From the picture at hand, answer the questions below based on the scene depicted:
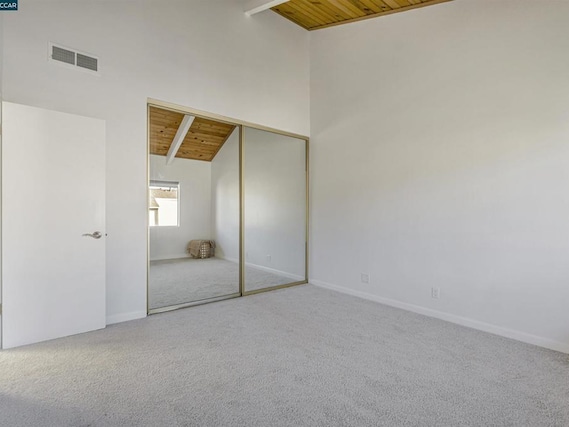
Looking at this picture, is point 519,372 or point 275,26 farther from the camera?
point 275,26

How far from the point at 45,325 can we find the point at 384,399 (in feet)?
9.19

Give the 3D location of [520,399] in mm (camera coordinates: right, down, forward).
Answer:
(1459, 1149, 1972)

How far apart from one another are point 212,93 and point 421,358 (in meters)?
3.58

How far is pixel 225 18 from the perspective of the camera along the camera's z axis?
13.6ft

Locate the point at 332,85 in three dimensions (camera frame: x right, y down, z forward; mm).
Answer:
(694, -1838, 4681)

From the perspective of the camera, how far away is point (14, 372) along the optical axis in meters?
2.34

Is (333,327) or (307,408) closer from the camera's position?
(307,408)

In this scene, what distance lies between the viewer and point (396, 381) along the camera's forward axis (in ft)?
7.19

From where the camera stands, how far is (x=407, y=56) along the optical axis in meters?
3.76

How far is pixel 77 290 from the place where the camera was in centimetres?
302

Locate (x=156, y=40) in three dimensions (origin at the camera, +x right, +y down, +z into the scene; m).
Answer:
(-1.37, -1.86, 3.58)

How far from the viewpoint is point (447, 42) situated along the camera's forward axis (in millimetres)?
3399

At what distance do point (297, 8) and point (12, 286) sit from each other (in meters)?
4.42

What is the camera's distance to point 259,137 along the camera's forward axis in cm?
457

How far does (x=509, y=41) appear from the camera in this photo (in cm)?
294

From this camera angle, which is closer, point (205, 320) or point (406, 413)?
point (406, 413)

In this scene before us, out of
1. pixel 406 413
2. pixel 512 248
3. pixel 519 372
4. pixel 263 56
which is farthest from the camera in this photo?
pixel 263 56

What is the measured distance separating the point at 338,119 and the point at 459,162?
72.4 inches

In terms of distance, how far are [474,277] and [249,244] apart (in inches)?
105

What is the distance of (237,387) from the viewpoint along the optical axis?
6.99ft

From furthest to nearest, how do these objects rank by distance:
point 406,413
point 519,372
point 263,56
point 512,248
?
1. point 263,56
2. point 512,248
3. point 519,372
4. point 406,413

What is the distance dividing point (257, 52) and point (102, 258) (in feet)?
10.6
